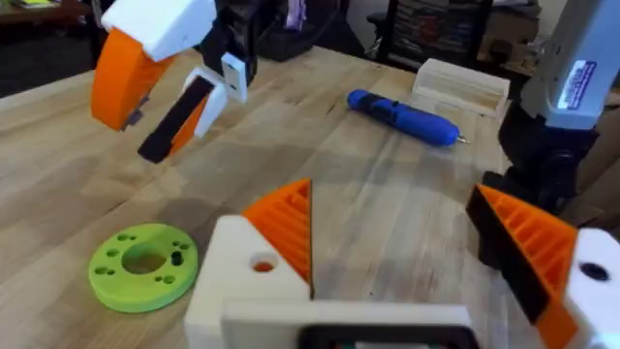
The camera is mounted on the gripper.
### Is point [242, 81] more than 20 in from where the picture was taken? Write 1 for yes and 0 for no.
0

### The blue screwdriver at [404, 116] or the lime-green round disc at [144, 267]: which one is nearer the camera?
the lime-green round disc

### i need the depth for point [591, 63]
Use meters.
0.321 m

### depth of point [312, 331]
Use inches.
3.3 in

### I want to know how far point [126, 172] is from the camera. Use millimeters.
425 mm

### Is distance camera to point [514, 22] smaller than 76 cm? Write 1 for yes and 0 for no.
0

